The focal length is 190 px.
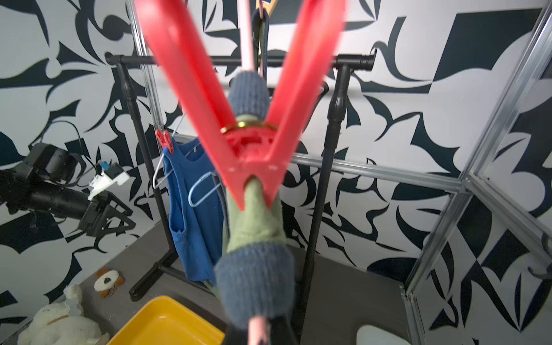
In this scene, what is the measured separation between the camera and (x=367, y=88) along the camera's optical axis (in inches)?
21.82

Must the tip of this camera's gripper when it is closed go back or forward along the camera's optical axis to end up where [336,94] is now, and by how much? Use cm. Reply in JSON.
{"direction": "forward", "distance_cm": 24.8}

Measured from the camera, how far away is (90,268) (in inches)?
31.61

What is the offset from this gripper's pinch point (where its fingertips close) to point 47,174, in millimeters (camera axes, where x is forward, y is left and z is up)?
(308, 457, 50)

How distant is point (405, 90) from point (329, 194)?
38.3cm

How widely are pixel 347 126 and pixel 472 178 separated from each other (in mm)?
342

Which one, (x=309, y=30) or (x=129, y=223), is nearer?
(x=309, y=30)

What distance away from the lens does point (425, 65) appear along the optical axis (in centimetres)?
48.1

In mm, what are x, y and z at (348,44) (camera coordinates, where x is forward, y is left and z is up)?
(527, -226, 331)

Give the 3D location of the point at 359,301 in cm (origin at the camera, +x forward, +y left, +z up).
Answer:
(67.2, -32.6, -41.5)

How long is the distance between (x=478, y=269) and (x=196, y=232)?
2.379 ft

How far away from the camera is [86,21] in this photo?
2.119ft

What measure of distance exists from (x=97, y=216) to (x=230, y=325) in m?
0.49

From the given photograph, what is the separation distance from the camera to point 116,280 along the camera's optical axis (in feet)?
2.33

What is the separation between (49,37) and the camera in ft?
1.88

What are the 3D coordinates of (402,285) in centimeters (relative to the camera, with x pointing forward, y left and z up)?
(72.9, -51.8, -39.2)

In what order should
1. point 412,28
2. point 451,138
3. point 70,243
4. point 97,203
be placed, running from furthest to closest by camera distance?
1. point 70,243
2. point 451,138
3. point 412,28
4. point 97,203

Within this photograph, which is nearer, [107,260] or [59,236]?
[59,236]

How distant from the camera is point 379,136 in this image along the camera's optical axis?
59.5 centimetres

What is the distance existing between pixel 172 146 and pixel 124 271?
655mm

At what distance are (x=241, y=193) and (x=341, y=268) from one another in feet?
2.81

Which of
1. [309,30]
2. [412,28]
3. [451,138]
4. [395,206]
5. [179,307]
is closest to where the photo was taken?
[309,30]

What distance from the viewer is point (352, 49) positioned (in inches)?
20.77

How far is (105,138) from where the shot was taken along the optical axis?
0.76 metres

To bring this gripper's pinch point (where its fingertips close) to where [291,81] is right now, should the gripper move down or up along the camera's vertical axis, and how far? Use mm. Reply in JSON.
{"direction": "up", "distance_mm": 76}

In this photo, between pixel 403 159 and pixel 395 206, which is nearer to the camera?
pixel 403 159

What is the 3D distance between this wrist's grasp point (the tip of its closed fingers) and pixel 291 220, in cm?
79.5
